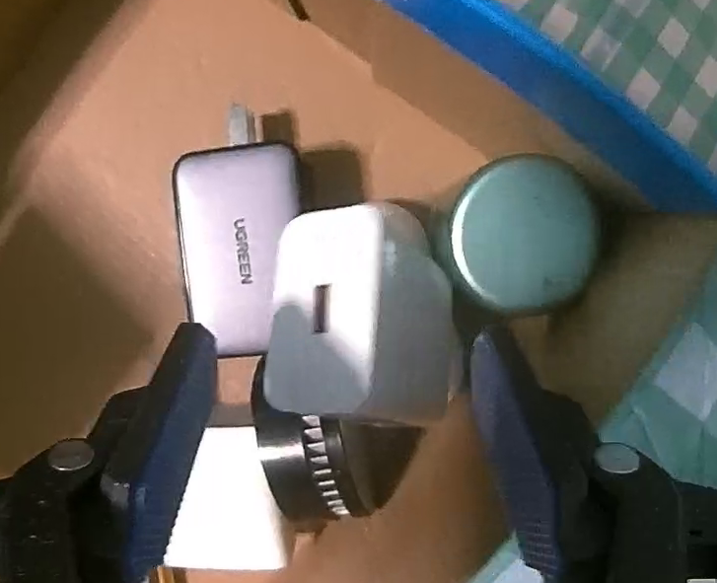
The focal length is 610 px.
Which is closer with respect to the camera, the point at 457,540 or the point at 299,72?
the point at 457,540

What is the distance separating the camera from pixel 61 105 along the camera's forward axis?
22.0cm

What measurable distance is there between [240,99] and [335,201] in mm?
53

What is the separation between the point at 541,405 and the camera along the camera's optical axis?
0.321 ft

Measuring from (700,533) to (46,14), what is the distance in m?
0.272

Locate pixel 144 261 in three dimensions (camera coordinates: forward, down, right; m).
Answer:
(0.226, -0.010, -0.083)

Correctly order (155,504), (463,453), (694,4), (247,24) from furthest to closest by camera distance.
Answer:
(694,4), (247,24), (463,453), (155,504)

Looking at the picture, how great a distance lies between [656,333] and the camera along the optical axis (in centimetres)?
11.4

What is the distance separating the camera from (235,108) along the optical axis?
19.9 centimetres

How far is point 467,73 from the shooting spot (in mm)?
140

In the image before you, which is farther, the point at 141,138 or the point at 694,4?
the point at 694,4

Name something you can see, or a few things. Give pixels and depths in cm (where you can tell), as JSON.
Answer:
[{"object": "green tin", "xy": [522, 236], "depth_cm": 15.7}, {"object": "grey adapter", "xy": [231, 241], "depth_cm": 18.6}, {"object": "white charger", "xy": [359, 315]}]

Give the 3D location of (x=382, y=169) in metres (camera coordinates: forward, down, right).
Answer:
(0.220, -0.045, 0.009)

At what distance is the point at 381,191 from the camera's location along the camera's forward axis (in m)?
0.221

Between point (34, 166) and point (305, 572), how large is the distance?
19.3cm

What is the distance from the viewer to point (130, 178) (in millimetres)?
223

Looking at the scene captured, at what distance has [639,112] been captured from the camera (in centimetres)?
10.7

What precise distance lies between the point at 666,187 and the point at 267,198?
0.379 feet
